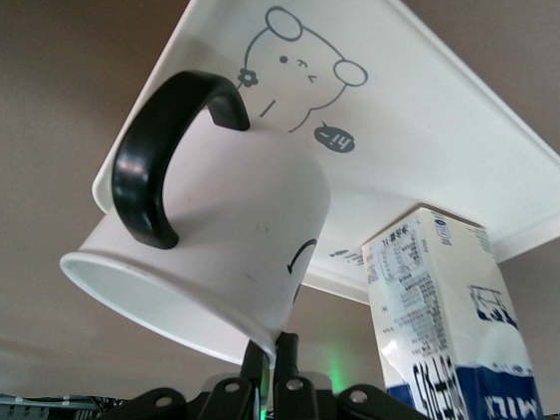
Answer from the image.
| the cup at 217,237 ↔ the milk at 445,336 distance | 16cm |
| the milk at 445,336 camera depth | 22cm |
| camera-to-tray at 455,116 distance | 21cm |
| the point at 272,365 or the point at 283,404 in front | The point at 283,404 |
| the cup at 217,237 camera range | 14cm |
